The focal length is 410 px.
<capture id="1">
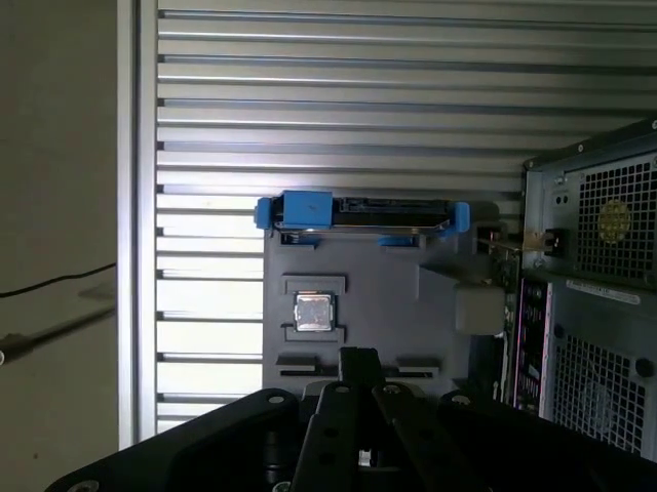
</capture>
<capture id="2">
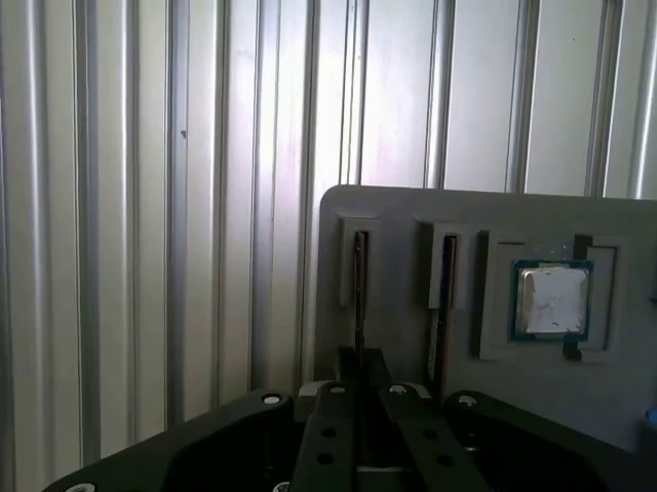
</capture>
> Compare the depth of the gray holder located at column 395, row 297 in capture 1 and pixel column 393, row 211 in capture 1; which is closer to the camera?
Pixel column 393, row 211 in capture 1.
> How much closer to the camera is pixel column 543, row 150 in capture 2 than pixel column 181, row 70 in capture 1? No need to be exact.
18 centimeters.
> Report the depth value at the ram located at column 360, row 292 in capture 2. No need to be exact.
Approximately 17 centimeters.
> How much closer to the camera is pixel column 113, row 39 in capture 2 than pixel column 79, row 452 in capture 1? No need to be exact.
103 centimeters.
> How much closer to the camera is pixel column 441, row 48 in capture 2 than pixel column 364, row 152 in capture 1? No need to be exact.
19 centimeters.
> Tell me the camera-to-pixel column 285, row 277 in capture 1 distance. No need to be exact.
Approximately 36 centimeters.
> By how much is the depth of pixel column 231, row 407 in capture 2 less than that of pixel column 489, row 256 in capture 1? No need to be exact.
27 centimeters.
